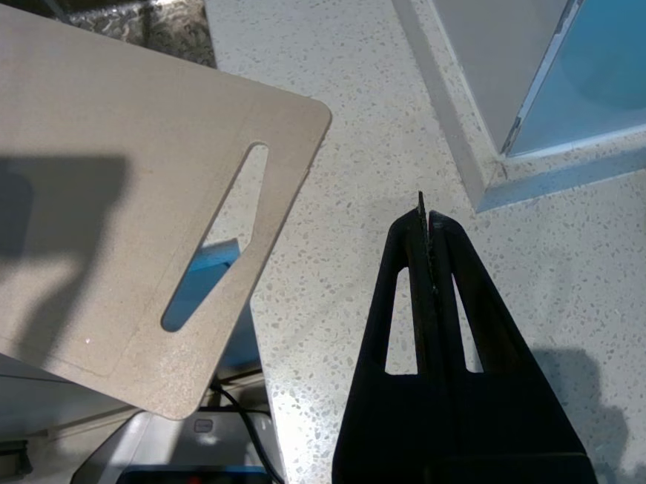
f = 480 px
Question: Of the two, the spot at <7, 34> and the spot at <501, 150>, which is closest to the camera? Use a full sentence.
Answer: For the spot at <7, 34> versus the spot at <501, 150>, closer to the camera is the spot at <501, 150>.

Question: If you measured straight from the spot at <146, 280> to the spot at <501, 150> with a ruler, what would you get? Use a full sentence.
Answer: The Euclidean distance from the spot at <146, 280> to the spot at <501, 150> measures 26.2cm.

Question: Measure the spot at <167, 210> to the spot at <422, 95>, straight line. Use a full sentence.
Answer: A string stretched from the spot at <167, 210> to the spot at <422, 95> would measure 22.0cm.

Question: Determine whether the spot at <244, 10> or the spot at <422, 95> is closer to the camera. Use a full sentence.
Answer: Of the spot at <244, 10> and the spot at <422, 95>, the camera is closer to the spot at <422, 95>.

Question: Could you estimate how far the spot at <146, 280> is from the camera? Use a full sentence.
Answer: In camera coordinates, the spot at <146, 280> has a depth of 34.1cm.

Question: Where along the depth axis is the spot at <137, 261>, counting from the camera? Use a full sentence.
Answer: The spot at <137, 261> sits 34.7cm from the camera.

